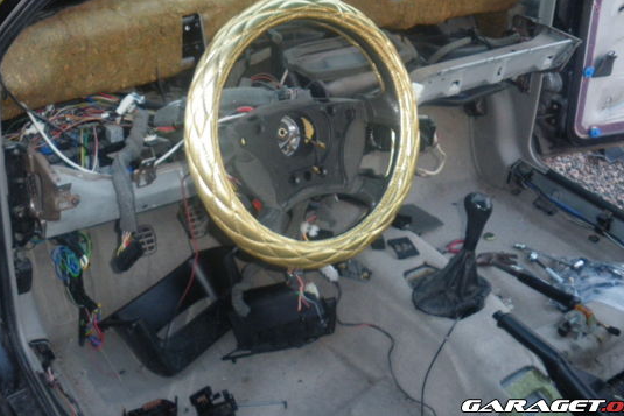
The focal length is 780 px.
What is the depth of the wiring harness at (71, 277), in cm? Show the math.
Edges: (68, 233), (85, 344)
Real size: about 19.5 cm
Size in the image = sqrt((85 - 68)^2 + (344 - 233)^2) = 112 px
Distance from the camera = focal length * real size / size in the image = 780 * 19.5 / 112 = 135.8 cm
